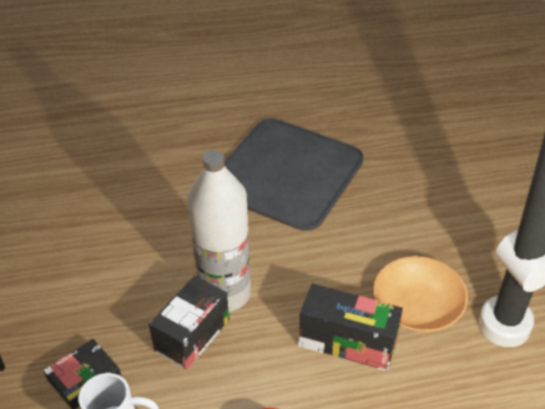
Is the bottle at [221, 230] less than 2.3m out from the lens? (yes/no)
yes
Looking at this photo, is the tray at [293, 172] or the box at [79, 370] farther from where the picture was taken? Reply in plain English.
The tray, it's more distant.
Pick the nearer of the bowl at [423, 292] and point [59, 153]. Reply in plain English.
Looks like the bowl at [423, 292].
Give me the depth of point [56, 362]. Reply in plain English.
Point [56, 362] sits about 1.24m away.
